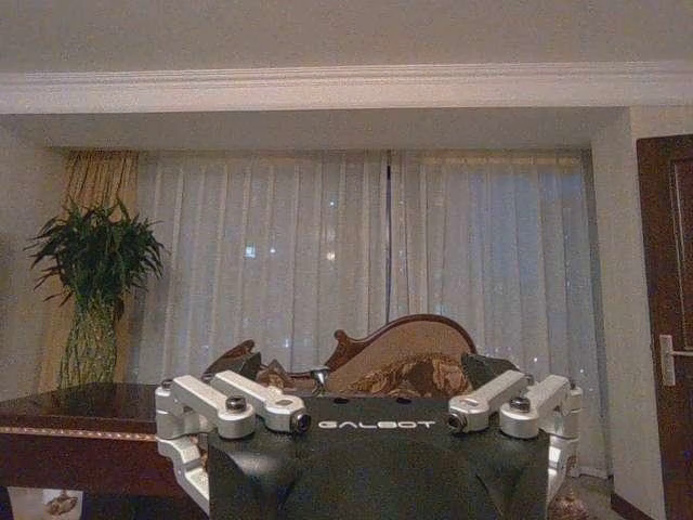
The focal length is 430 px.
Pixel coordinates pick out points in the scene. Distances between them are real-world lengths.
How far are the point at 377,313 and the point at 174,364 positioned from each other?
1.614 meters

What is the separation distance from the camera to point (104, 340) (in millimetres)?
2581

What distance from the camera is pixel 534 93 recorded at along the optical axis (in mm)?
2408

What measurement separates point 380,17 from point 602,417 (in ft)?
9.738

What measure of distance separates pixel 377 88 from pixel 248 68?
789 mm

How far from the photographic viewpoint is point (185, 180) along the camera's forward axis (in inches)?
137.49

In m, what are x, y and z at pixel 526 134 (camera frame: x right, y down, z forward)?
(1.235, -0.854, 2.814)

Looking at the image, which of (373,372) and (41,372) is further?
(41,372)

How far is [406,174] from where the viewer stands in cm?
338.6

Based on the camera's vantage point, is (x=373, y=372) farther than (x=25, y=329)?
No

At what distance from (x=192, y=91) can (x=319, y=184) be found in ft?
3.849

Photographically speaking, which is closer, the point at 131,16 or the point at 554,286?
the point at 131,16

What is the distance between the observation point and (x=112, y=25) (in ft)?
7.203

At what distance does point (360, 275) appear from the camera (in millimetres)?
3256

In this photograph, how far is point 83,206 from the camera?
3.353 m

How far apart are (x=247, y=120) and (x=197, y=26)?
630 millimetres

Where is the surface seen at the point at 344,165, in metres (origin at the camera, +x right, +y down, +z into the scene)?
(0.024, -0.782, 3.405)

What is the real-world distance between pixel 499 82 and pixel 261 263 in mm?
2072

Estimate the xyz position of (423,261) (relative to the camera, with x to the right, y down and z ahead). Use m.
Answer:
(0.628, -0.007, 3.250)

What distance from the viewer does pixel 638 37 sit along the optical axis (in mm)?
2147

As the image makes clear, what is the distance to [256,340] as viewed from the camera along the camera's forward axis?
3240 millimetres
